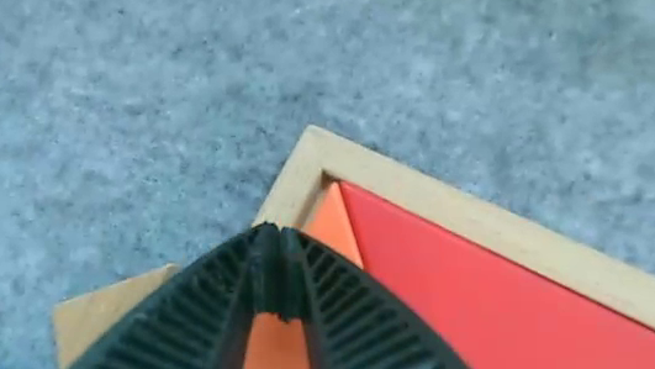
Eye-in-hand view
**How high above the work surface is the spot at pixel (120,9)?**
It's 0.0 cm up.

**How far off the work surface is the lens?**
It's 13.5 cm up.

